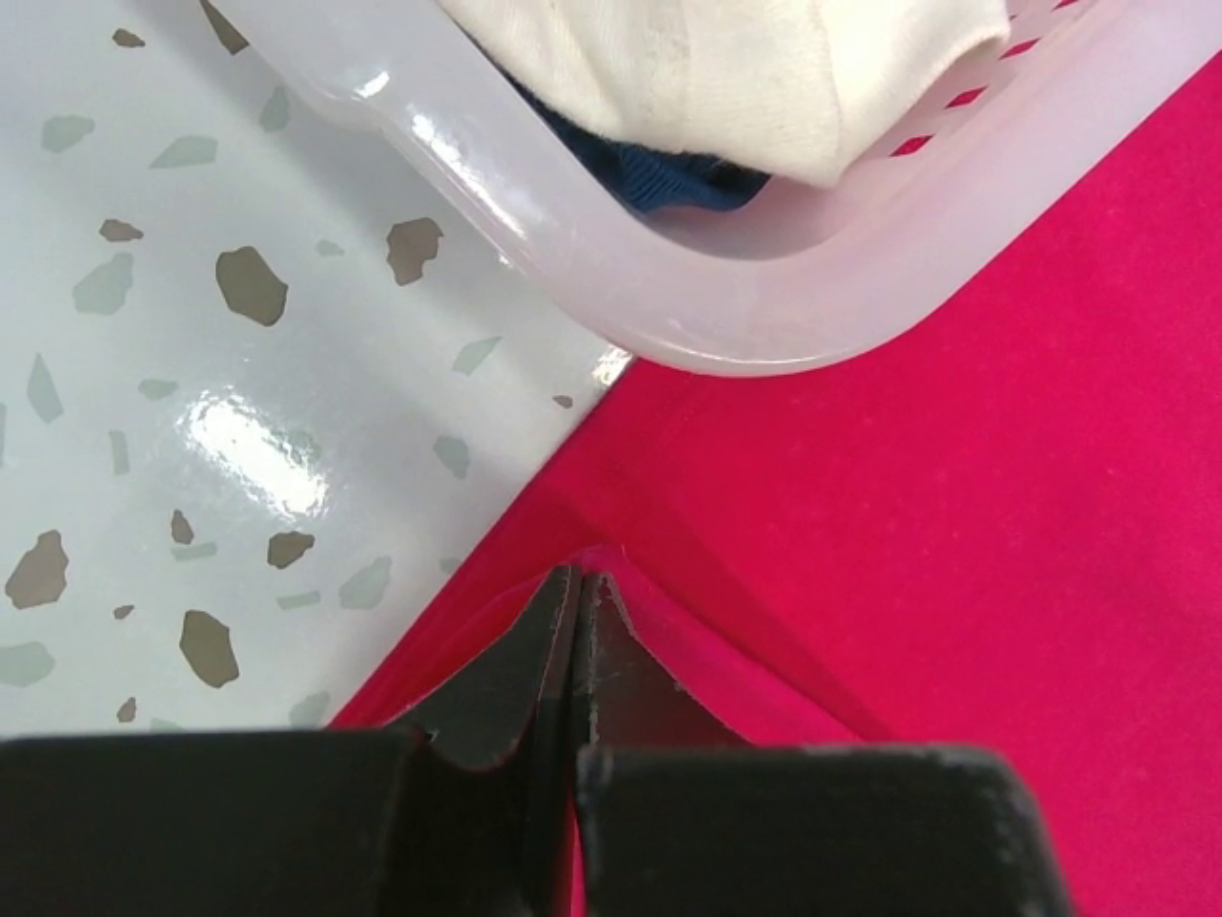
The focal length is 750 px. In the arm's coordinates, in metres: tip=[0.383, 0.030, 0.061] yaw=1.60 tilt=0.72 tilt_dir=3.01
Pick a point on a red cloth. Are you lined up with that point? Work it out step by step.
Red cloth: pixel (957, 530)
Spot straight below the gripper: (564, 533)
Offset right in the image ≈ 0.113 m
Offset up in the image ≈ -0.002 m
Image right, in the arm's axes = (cos(yaw), sin(yaw)) = (cos(1.60), sin(1.60)) = (-0.029, 1.000)
Image up, in the arm's axes = (-sin(yaw), cos(yaw)) = (-1.000, -0.029)
Move = offset right * image right + offset up * image up = 0.113 * (-0.029, 1.000) + (-0.002) * (-1.000, -0.029) = (-0.001, 0.113) m
New position = tip + move = (0.383, 0.030) + (-0.001, 0.113) = (0.382, 0.143) m
Length of the move = sqrt((-0.001)^2 + 0.113^2) = 0.113 m
Lined up (within 0.02 m)? 0.113 >= 0.02, so no
